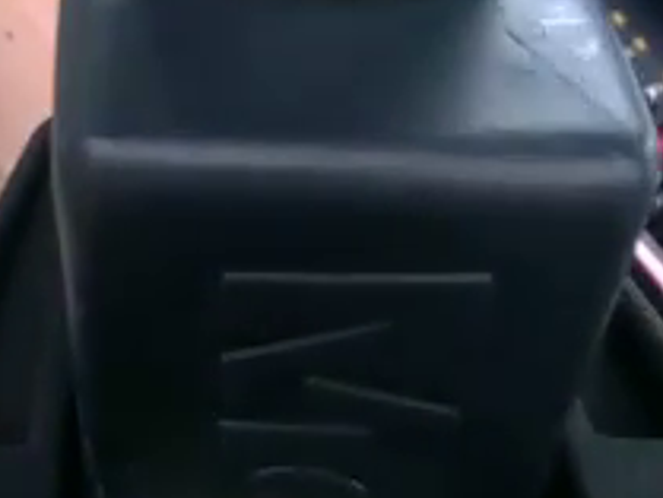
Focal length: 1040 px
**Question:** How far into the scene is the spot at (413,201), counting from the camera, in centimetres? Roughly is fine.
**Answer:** 6 centimetres

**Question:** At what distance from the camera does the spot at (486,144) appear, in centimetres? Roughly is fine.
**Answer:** 6 centimetres

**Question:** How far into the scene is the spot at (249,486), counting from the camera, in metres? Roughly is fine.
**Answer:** 0.08 metres

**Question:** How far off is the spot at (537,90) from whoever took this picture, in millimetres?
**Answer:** 64 millimetres

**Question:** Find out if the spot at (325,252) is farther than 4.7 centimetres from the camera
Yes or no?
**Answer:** yes

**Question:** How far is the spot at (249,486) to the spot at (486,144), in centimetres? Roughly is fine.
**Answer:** 3 centimetres

